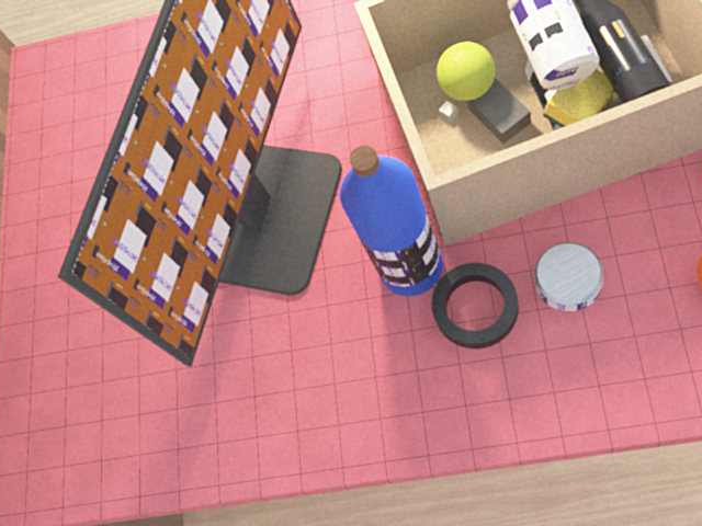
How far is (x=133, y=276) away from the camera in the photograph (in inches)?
37.85

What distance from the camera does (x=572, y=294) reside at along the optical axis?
1.129 meters

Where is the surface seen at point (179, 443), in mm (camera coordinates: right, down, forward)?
(-229, 240, 1208)

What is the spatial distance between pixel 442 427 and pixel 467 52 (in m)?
0.494

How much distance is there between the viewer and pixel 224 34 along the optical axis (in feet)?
3.498

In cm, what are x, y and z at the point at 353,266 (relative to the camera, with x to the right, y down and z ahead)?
(0.4, 0.5, 124.7)

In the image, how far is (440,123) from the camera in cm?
129.8

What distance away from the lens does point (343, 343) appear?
3.966 feet

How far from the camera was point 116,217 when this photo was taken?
913 millimetres

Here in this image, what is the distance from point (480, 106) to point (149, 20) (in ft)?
1.945

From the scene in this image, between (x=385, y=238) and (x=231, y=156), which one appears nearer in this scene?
(x=385, y=238)

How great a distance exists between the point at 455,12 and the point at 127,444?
0.743m

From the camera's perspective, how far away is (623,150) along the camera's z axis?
44.70 inches

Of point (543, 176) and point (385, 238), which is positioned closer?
point (385, 238)

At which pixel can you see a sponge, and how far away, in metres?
[579, 100], 1.151 metres

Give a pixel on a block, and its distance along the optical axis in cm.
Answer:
[500, 112], 124.8 cm

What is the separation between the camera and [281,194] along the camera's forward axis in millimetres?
1304

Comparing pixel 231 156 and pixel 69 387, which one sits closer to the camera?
pixel 231 156

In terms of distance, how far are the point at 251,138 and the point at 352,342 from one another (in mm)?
300
